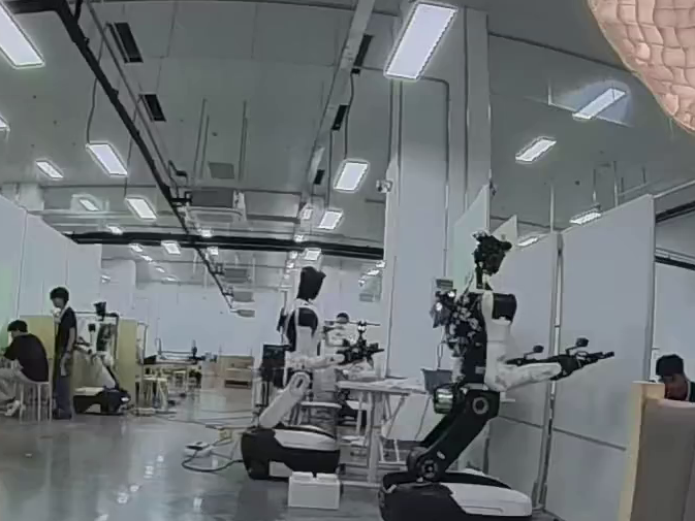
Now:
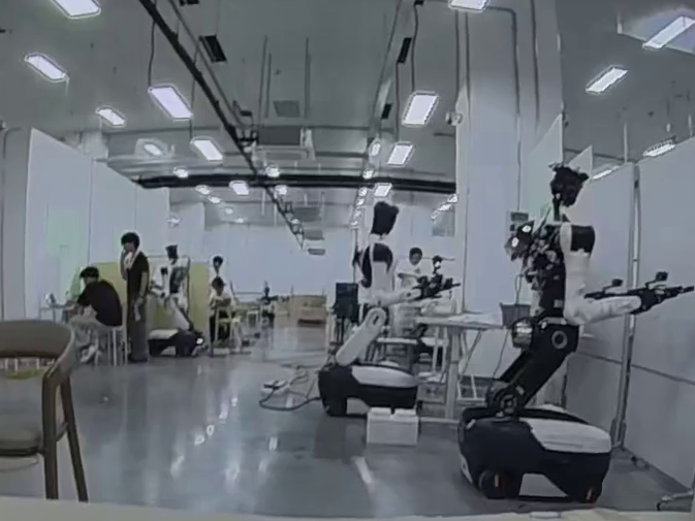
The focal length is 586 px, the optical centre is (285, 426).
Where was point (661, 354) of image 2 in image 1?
[582, 418]
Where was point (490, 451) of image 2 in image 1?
[410, 515]
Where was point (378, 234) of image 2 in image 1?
[304, 299]
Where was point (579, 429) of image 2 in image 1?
[500, 493]
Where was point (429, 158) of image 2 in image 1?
[358, 224]
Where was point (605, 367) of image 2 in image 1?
[527, 431]
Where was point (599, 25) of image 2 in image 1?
[530, 96]
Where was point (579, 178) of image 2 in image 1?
[503, 247]
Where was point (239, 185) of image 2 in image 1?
[170, 244]
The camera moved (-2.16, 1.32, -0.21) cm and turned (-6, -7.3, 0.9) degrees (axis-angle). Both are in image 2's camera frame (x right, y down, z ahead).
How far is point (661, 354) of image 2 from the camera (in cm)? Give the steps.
Same point in image 1: (582, 418)
Lens distortion: too large to triangulate
Depth ≈ 271.9 cm
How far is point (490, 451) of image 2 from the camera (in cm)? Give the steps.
Same point in image 1: (410, 515)
Lens distortion: too large to triangulate
Depth ≈ 247.3 cm
